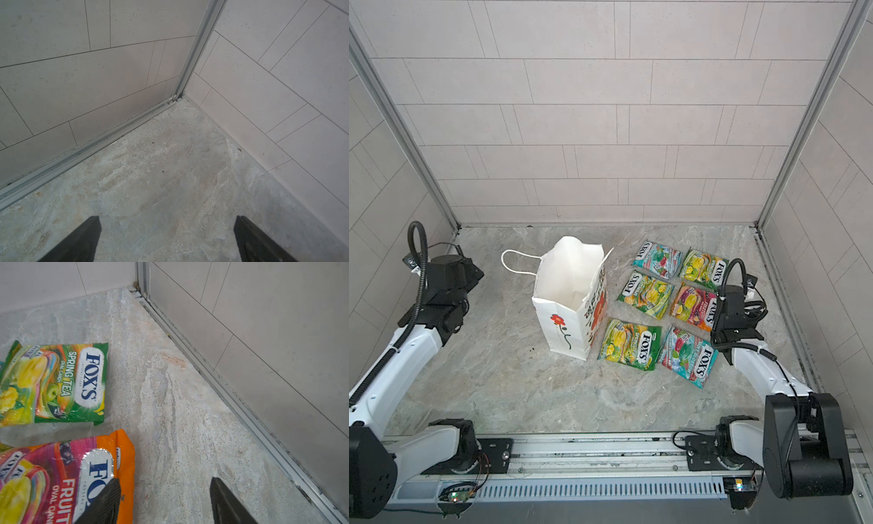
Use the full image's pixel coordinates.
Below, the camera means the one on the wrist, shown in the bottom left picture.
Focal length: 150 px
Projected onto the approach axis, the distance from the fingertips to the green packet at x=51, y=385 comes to 13.3 centimeters.
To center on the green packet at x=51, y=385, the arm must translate left.
